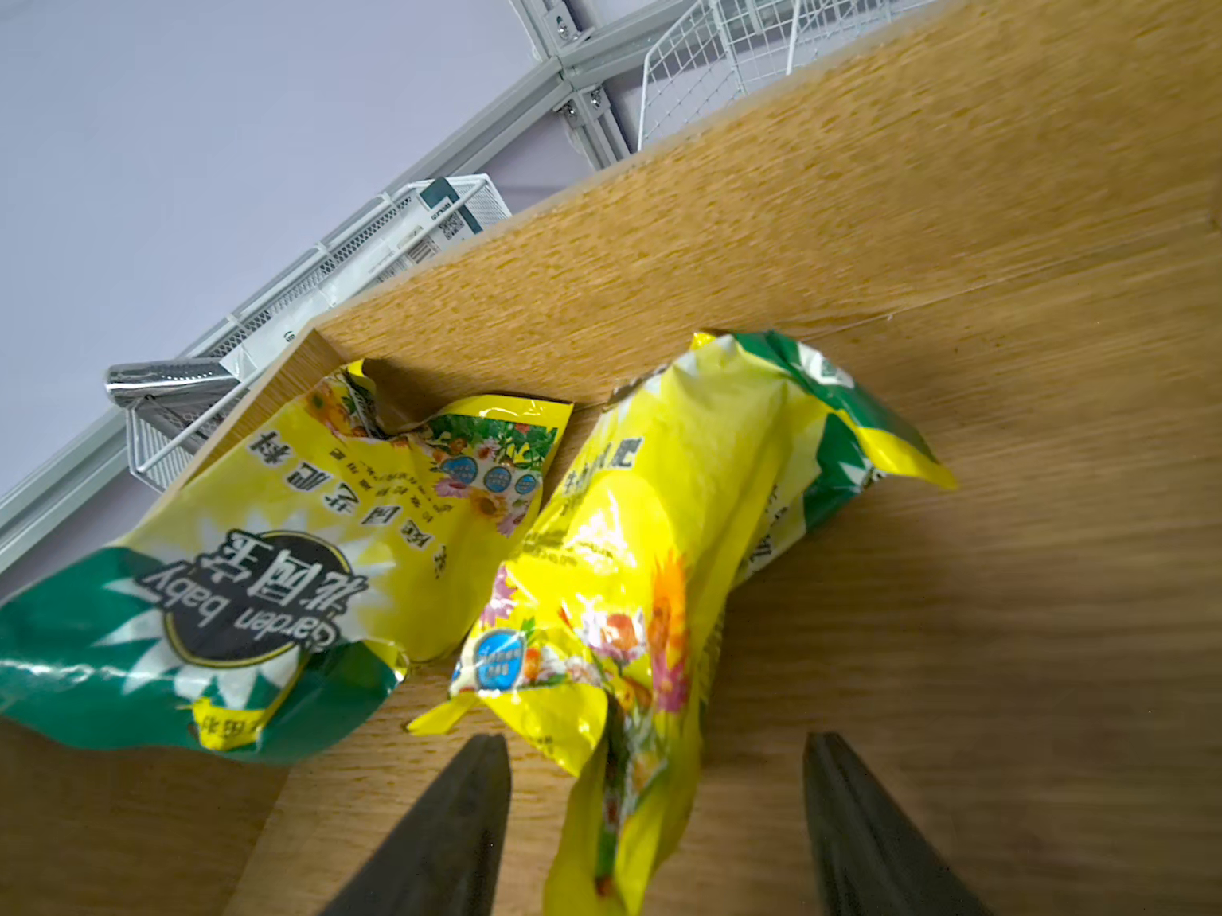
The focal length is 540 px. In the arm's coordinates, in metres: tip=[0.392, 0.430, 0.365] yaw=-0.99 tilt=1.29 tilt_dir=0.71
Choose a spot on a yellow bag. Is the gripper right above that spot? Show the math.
Yellow bag: pixel (748, 439)
Spot straight below the gripper: (725, 821)
Offset right in the image ~ 0.027 m
Offset up in the image ~ 0.050 m
Image right, in the arm's axes = (cos(yaw), sin(yaw)) = (cos(-0.99), sin(-0.99)) = (0.549, -0.836)
Image up, in the arm's axes = (-sin(yaw), cos(yaw)) = (0.836, 0.549)
Move = offset right * image right + offset up * image up = 0.027 * (0.549, -0.836) + 0.050 * (0.836, 0.549) = (0.057, 0.005) m
New position = tip + move = (0.392, 0.430) + (0.057, 0.005) = (0.449, 0.435) m
Length of the move = sqrt(0.057**2 + 0.005**2) = 0.057 m
Lined up (within 0.02 m)? 0.057 >= 0.02, so no
